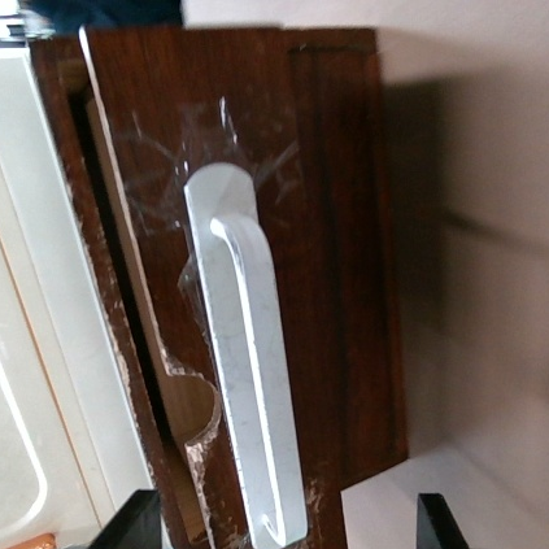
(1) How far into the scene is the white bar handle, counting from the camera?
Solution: I'd say 0.239 m.
